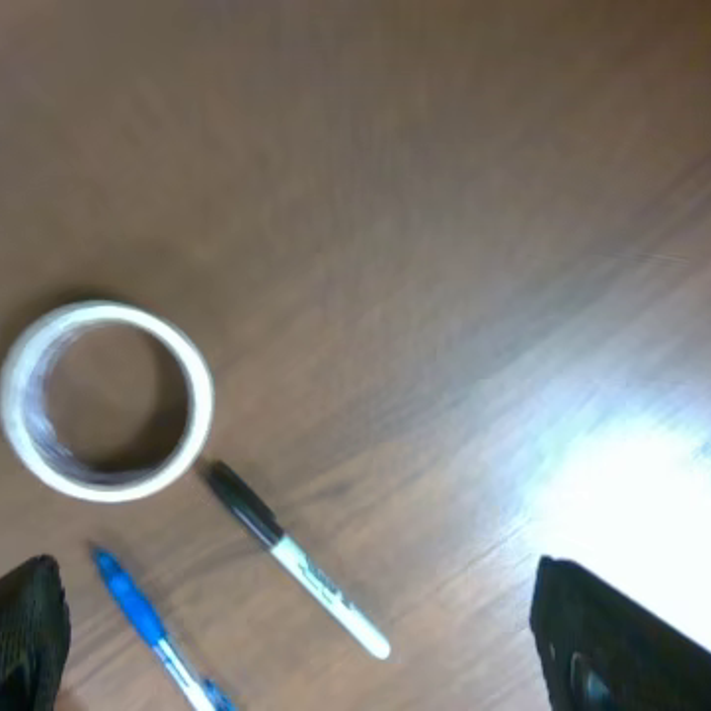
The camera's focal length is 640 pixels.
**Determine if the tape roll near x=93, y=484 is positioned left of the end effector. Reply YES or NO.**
YES

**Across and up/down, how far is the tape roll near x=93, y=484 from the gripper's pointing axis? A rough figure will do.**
10cm left and 11cm down

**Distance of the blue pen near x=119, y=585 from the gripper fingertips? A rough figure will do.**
25cm

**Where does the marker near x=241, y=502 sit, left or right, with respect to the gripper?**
Left

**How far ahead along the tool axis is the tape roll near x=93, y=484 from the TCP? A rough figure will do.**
17cm

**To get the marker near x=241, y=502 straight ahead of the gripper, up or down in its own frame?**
Down

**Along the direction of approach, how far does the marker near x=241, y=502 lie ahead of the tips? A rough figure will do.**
19cm

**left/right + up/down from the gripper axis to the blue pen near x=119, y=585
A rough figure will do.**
9cm left and 16cm down

